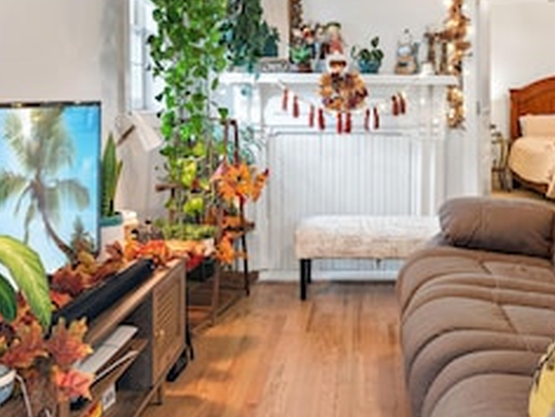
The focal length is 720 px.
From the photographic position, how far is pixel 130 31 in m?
3.92

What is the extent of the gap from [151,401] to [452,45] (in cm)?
287

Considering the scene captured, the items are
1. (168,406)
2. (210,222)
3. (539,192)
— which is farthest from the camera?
(539,192)

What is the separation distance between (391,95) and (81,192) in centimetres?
259

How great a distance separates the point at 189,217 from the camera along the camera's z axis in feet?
13.4

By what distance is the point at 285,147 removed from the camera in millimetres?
4749

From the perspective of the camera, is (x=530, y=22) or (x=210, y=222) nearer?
(x=210, y=222)

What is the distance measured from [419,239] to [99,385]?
2307 mm

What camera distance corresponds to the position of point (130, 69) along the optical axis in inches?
153

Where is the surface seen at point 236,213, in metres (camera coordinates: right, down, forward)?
(-0.22, 0.01, 4.27)

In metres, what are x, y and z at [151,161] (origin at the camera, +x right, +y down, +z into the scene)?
(-0.68, -0.28, 4.17)

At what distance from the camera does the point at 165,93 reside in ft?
12.5

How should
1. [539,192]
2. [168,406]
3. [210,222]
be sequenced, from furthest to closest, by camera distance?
[539,192]
[210,222]
[168,406]

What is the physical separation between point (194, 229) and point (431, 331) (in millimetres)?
1758

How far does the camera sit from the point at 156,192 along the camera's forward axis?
13.7 ft

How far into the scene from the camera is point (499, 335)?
2077mm

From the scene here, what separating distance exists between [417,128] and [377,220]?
74 cm

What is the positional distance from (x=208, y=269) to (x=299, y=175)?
0.93 meters

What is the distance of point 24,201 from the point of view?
2.27 meters

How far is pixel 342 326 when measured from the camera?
12.7ft

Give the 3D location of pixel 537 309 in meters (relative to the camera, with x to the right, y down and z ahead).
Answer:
(0.85, 0.32, 2.33)

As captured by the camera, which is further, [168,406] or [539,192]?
[539,192]

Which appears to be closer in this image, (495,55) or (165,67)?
(165,67)
